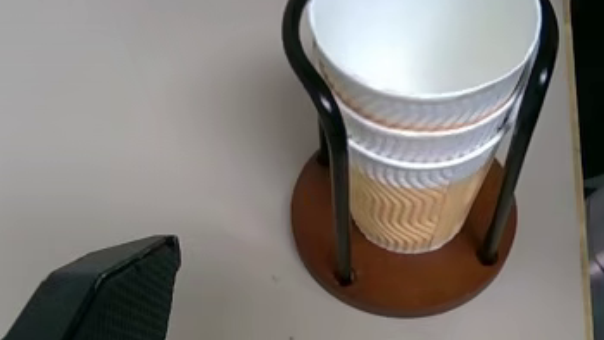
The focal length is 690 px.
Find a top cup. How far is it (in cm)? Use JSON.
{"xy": [425, 16], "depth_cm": 23.9}
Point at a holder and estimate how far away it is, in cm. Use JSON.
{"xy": [378, 282], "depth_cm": 30.2}
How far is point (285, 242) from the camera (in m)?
0.323
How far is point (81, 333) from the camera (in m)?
0.070
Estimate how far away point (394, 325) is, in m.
0.300
